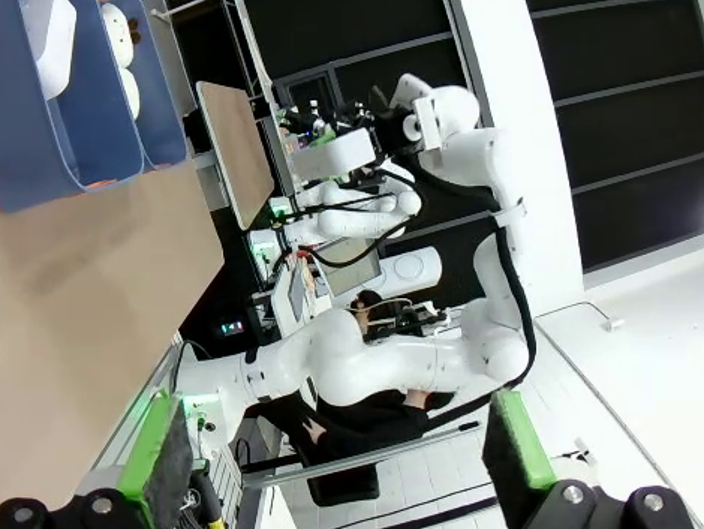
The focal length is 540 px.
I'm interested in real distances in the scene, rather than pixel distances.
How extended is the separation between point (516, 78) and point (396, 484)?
2.63 m

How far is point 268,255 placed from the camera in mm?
2165

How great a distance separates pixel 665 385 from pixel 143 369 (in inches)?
105.06

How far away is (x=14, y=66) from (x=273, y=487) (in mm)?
1269

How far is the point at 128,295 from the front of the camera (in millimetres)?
649

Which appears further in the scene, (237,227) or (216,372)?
(237,227)

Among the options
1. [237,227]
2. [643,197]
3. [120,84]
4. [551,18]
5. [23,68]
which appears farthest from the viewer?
[643,197]

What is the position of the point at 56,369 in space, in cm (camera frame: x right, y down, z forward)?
(-27.4, 9.9, 44.9)

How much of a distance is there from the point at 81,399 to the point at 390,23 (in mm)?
3545

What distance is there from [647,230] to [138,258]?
3.86 m

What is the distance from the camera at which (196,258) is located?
0.98m

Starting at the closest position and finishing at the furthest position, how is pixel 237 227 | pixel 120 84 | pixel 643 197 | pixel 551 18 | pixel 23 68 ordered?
pixel 23 68, pixel 120 84, pixel 237 227, pixel 551 18, pixel 643 197

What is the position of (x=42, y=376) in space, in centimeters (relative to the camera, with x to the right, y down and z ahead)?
(-27.5, 10.2, 42.4)

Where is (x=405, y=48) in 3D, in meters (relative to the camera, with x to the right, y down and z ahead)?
(0.381, -1.482, 3.538)

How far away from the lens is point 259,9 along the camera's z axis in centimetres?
345.9

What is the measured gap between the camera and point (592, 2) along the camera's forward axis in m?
3.24

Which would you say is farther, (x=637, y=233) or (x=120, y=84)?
(x=637, y=233)

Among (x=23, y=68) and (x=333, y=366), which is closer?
(x=23, y=68)

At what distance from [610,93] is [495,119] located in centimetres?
89.6

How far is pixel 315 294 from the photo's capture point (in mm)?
2847

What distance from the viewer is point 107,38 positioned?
1.784ft

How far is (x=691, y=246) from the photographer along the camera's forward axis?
11.866 ft

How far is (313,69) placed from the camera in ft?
11.69
